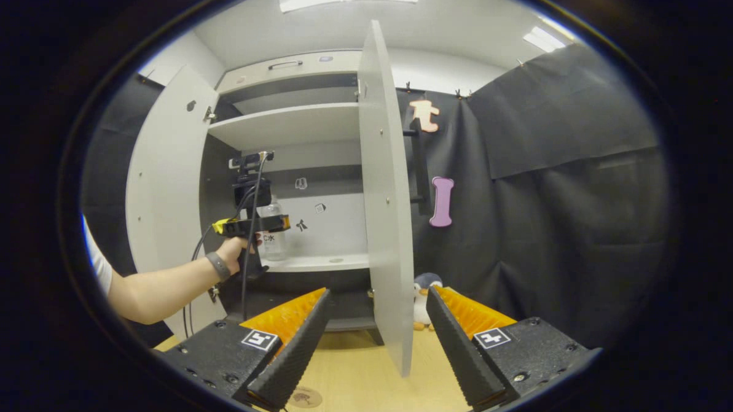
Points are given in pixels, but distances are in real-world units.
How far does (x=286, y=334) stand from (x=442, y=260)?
1.06 m

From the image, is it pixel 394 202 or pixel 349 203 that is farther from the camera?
pixel 349 203

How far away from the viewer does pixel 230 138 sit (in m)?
0.50

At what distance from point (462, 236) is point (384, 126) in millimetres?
971

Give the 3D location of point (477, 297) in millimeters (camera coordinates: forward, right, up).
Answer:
(986, 708, -661)

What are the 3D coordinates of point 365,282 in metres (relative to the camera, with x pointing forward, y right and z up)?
(0.729, -0.007, -0.346)

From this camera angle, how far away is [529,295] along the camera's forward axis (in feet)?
2.38

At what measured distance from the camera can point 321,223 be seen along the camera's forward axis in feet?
2.28

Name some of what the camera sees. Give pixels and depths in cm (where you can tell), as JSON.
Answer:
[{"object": "bottle", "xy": [274, 238], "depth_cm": 49.1}, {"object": "round coaster", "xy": [304, 397]}, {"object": "small penguin toy", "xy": [421, 301]}, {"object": "cabinet", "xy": [287, 124], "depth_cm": 50.3}, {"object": "shelf", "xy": [315, 263], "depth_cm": 46.7}, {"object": "wooden table", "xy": [361, 380]}]

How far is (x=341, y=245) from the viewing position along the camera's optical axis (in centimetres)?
70.1

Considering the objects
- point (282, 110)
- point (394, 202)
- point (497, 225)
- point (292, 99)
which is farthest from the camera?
point (497, 225)

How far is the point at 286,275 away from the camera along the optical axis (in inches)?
27.63

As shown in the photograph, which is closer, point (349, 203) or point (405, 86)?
point (349, 203)

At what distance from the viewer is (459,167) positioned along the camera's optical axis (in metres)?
1.00

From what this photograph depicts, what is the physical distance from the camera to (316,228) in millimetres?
693

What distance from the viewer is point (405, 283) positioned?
0.20 meters

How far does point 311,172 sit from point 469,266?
1.01 meters

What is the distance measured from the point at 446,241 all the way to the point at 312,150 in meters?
0.84
